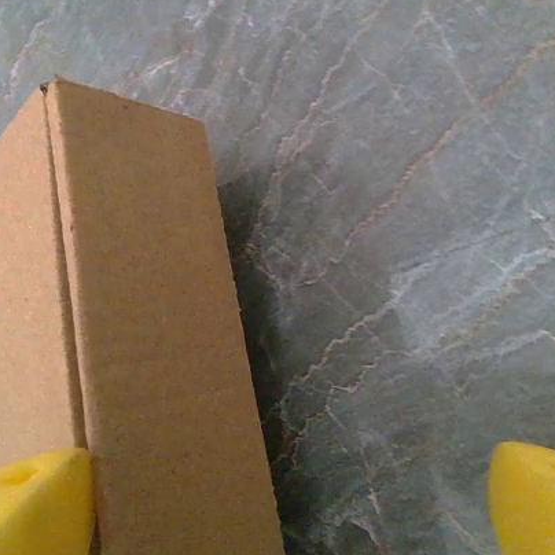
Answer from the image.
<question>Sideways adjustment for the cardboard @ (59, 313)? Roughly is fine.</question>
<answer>4 centimeters left</answer>
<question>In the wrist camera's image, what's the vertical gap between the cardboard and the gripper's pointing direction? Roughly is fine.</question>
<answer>2 centimeters up</answer>
